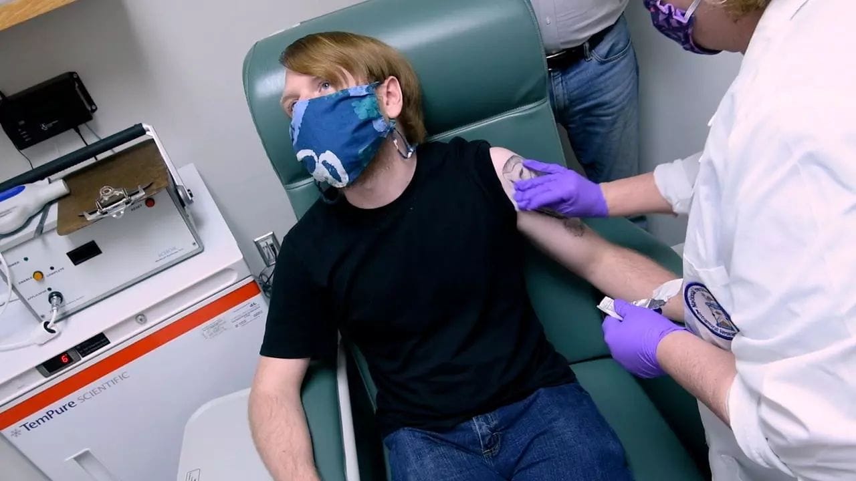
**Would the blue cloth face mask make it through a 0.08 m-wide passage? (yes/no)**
no

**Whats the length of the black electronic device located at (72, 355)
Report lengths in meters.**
0.14 m

